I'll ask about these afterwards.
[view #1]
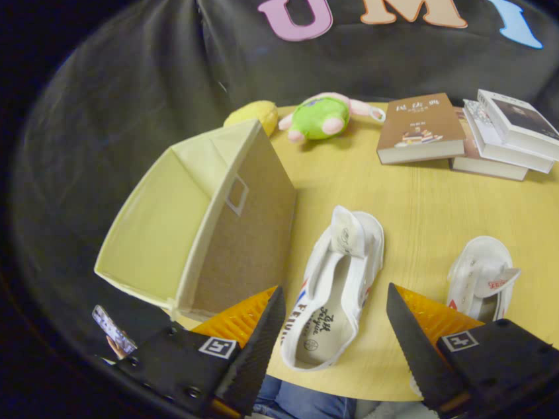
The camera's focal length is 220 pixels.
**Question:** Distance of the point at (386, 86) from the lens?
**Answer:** 0.615 m

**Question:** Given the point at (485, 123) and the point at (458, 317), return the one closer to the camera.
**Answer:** The point at (458, 317)

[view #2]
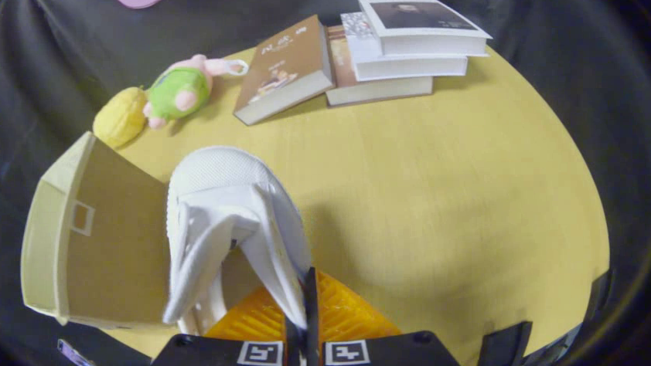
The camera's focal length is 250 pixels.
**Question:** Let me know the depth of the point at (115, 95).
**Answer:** 0.745 m

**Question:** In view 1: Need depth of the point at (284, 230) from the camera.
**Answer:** 0.320 m

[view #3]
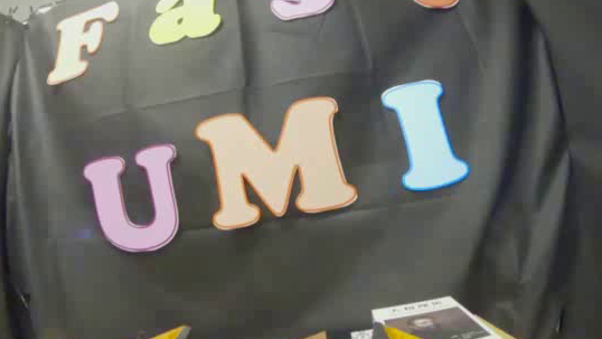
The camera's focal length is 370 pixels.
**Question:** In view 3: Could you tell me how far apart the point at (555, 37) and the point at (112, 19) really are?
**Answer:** 1.454 m

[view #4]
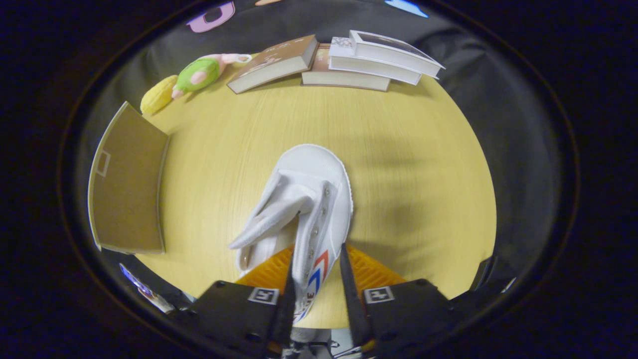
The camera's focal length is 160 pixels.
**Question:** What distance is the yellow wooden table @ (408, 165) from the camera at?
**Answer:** 0.202 m

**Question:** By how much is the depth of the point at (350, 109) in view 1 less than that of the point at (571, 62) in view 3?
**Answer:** 0.381 m

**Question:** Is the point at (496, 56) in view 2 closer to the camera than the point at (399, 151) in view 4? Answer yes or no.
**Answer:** No

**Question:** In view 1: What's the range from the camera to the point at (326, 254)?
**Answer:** 0.229 m

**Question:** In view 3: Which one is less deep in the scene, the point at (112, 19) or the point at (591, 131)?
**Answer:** The point at (591, 131)

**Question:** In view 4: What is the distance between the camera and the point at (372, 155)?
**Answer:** 0.206 m

